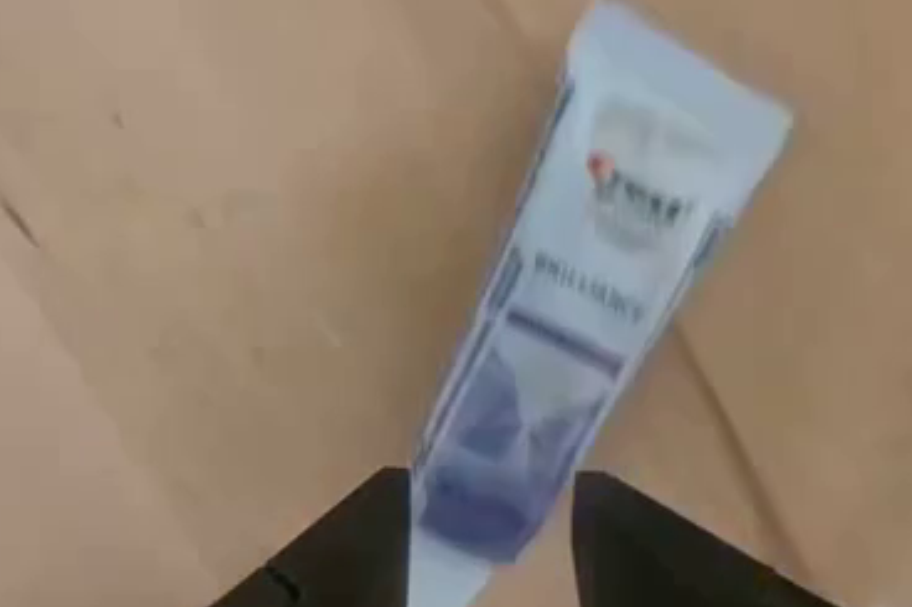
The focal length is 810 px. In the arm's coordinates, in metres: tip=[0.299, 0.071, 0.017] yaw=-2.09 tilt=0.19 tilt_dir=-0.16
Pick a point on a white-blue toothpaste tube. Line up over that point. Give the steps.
White-blue toothpaste tube: pixel (586, 335)
Going straight down, the gripper lands at: (506, 480)
Gap right in the picture ≈ 0.011 m
Gap up in the picture ≈ 0.021 m
Picture right, in the arm's axes = (cos(yaw), sin(yaw)) = (cos(-2.09), sin(-2.09)) = (-0.496, -0.868)
Picture up, in the arm's axes = (-sin(yaw), cos(yaw)) = (0.868, -0.496)
Move = gap right × picture right + gap up × picture up = 0.011 × (-0.496, -0.868) + 0.021 × (0.868, -0.496) = (0.013, -0.020) m
New position = tip + move = (0.299, 0.071) + (0.013, -0.020) = (0.312, 0.051) m
Distance to move = √(0.013² + (-0.020)²) = 0.024 m
Lined up already (within 0.02 m)? 0.024 ≥ 0.02, so no
